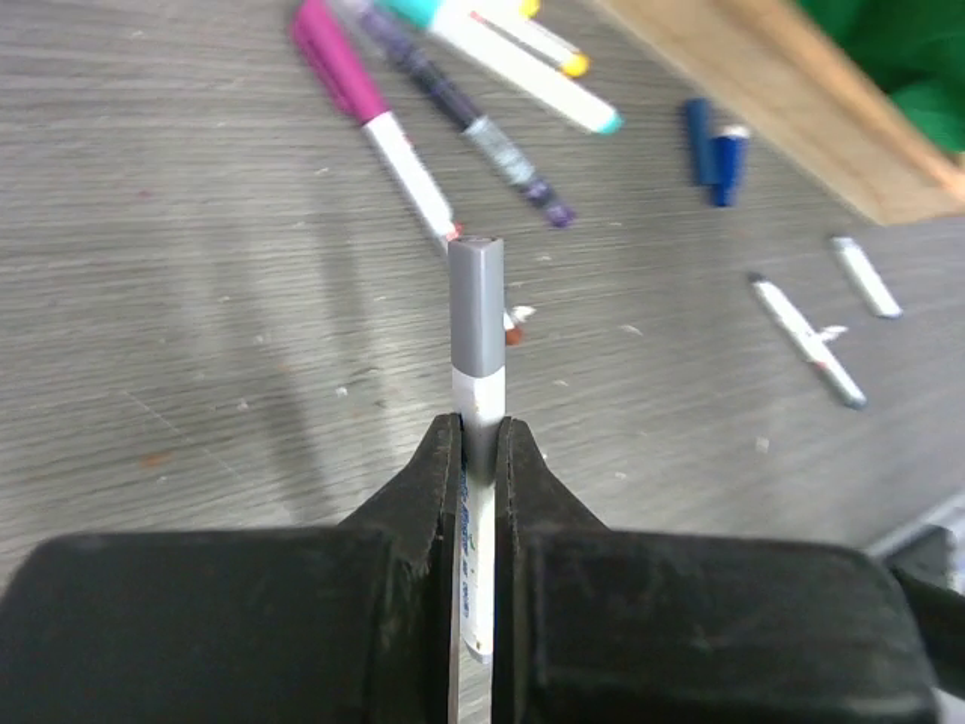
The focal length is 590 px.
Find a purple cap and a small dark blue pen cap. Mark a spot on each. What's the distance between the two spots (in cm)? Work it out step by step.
Purple cap: at (317, 33), depth ≈ 19.5 cm
Small dark blue pen cap: at (698, 113), depth ≈ 28.7 cm
Gap across the image ≈ 16.1 cm
Depth gap = 28.7 − 19.5 = 9.2 cm
Total distance = √(gap across the image² + depth gap²) = √(16.1² + 9.2²) = 18.5 cm
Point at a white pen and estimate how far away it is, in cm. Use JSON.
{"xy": [772, 297], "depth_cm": 33.2}
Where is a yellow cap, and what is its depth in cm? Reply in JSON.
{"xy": [578, 64], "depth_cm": 24.9}
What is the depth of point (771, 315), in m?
0.340
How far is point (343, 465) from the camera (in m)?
0.217
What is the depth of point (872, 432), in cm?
40.5
